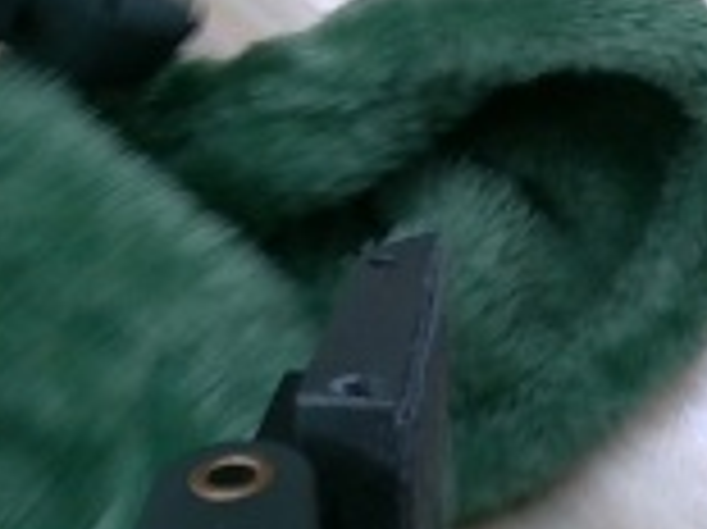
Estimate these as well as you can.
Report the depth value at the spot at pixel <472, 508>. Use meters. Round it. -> Looks like 0.15 meters.
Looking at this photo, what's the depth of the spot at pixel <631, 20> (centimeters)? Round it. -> Approximately 12 centimeters.
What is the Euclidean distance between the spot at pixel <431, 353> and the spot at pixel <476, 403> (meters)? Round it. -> 0.07 meters or so.
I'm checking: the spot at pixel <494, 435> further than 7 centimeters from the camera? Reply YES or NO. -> YES
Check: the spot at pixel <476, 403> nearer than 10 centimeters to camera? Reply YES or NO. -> NO
